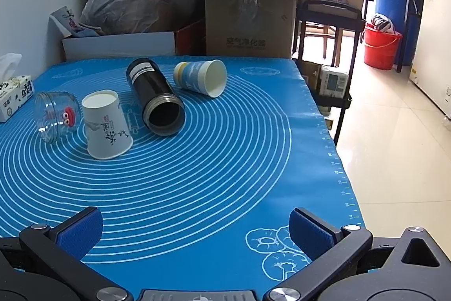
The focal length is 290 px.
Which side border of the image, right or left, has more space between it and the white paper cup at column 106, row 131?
right

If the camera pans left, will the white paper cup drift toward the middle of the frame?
yes

